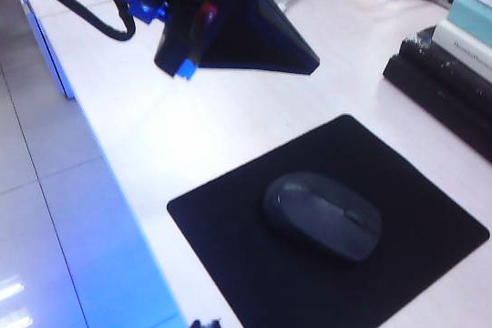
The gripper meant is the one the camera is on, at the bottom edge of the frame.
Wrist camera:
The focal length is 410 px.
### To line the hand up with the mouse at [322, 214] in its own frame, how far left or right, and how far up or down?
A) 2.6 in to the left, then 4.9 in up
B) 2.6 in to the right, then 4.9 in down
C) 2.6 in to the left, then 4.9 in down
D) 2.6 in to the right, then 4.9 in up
B

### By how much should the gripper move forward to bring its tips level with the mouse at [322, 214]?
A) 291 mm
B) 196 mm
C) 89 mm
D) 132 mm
B

